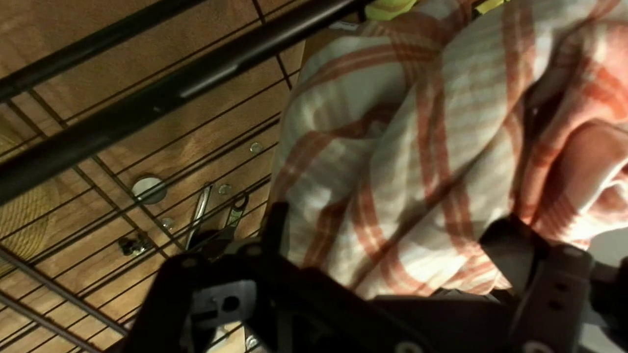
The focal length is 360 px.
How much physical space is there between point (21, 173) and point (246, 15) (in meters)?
0.368

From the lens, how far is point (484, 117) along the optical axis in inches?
5.11

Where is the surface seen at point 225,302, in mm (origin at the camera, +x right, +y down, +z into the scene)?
(-29, 39, 113)

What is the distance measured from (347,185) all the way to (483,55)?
70 millimetres

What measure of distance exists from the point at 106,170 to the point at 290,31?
0.397 m

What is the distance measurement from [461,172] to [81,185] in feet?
1.550

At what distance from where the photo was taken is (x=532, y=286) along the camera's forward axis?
0.092 metres

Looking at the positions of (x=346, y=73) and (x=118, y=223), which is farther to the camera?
(x=118, y=223)

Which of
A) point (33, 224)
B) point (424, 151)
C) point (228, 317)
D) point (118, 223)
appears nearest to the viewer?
point (228, 317)

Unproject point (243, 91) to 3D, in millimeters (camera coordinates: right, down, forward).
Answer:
(-99, -118, 491)

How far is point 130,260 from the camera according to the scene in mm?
538

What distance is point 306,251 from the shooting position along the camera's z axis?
0.511 ft

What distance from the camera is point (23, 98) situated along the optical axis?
387 millimetres

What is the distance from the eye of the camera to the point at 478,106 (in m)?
0.130

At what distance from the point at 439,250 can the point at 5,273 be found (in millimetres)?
558

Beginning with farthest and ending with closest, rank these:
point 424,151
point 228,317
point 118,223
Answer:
1. point 118,223
2. point 424,151
3. point 228,317

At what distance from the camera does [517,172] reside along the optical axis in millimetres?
139

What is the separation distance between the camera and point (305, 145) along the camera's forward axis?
154 millimetres

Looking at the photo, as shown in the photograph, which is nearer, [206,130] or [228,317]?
[228,317]

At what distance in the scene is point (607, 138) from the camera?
0.412ft

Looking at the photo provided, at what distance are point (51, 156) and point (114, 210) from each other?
0.390 m

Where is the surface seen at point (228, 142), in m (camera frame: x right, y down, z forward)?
(-0.126, -0.051, 0.516)

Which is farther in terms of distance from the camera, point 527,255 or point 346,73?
point 346,73
